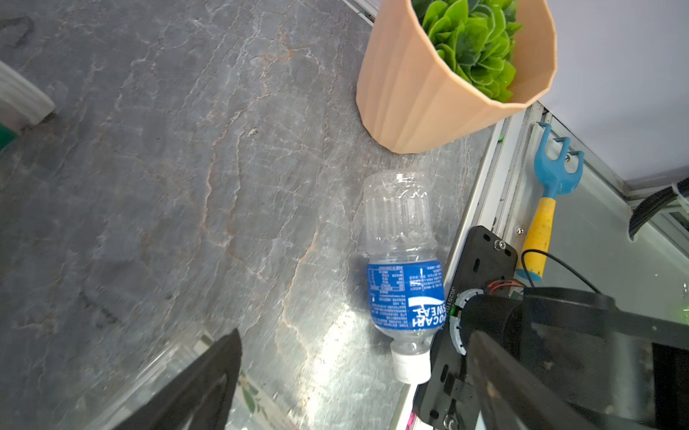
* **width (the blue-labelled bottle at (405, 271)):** 5.8 centimeters
